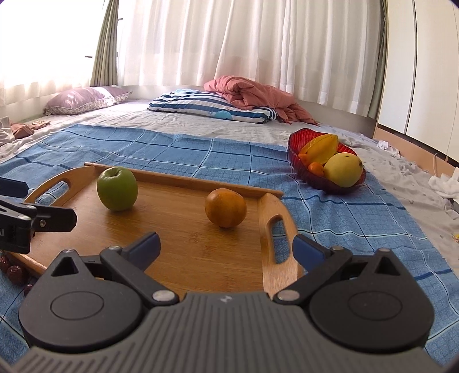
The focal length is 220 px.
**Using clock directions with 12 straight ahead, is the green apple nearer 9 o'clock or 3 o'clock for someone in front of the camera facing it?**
3 o'clock

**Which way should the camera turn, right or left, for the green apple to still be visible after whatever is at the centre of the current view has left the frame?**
left

